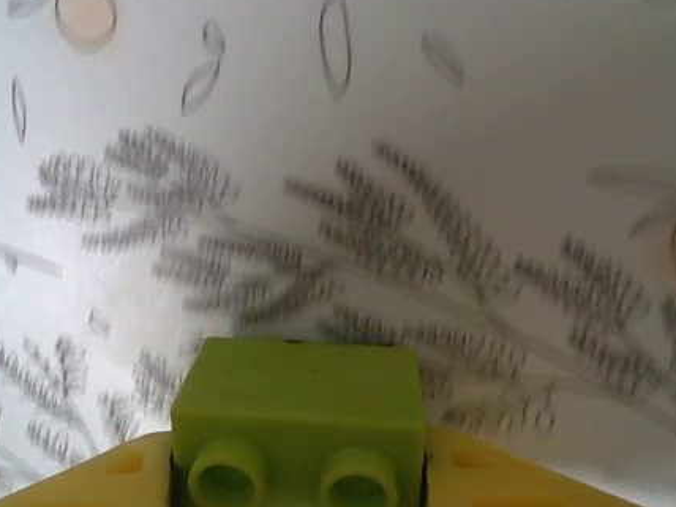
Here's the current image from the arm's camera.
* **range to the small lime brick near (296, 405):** 7.8 centimetres
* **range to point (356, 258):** 9.0 centimetres
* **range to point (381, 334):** 9.4 centimetres
